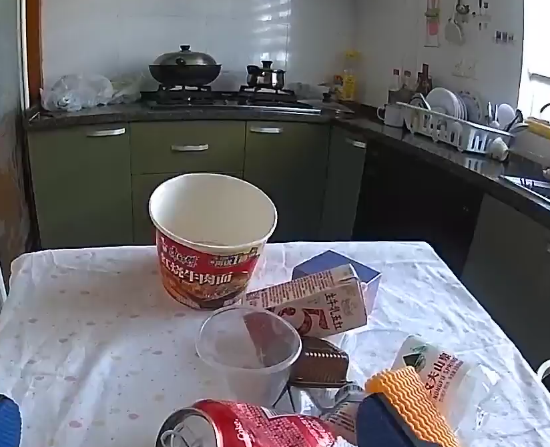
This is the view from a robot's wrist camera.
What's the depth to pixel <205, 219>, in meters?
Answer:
Around 0.469 m
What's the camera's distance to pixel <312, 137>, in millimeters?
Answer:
Around 1810 mm
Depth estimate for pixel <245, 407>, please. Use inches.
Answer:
Around 9.0 in
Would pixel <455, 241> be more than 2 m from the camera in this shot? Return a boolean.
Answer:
False
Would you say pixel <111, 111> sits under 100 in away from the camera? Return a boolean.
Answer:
True
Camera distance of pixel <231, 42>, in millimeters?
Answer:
Around 2047 mm
